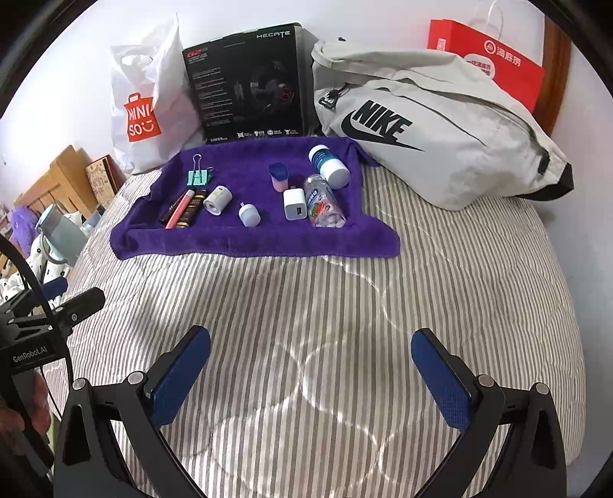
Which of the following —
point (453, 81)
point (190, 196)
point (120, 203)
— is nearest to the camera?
point (453, 81)

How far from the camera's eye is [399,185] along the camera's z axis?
0.326m

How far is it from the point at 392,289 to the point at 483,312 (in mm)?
115

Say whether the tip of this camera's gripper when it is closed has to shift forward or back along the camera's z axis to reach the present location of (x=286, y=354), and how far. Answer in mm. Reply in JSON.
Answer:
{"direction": "forward", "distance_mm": 76}

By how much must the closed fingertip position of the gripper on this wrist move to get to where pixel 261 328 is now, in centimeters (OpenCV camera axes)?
(-5.0, 3.1, 9.2)

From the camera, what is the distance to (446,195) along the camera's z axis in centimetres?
27.2

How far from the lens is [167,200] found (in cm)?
33.7

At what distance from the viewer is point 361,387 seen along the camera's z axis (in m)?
0.183

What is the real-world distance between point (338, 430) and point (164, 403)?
159 millimetres

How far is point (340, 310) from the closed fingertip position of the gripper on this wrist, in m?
0.103

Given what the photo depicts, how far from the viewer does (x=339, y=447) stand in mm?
154

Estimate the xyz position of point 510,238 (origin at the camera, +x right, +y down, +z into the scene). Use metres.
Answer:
(0.305, -0.034, 0.264)

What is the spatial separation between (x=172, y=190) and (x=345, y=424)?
420 millimetres

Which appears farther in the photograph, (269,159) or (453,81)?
(269,159)

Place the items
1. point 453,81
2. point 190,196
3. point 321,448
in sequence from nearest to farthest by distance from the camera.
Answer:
point 321,448
point 453,81
point 190,196

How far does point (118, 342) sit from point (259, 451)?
0.217m

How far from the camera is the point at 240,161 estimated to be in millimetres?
375

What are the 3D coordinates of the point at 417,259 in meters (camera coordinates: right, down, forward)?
(0.121, 0.000, 0.252)

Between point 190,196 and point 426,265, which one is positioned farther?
point 190,196

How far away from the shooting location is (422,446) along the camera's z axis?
0.471ft

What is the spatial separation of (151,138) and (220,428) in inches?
19.19

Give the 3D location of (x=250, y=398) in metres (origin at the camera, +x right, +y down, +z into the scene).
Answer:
(-0.055, 0.125, 0.182)

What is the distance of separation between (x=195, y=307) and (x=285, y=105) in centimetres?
36.7

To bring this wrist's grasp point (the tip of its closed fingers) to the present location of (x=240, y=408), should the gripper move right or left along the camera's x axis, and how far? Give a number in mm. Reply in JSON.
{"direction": "left", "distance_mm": 65}

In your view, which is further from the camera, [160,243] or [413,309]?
[160,243]

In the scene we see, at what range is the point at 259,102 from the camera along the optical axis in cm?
35.5

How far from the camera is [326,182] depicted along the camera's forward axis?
11.40 inches
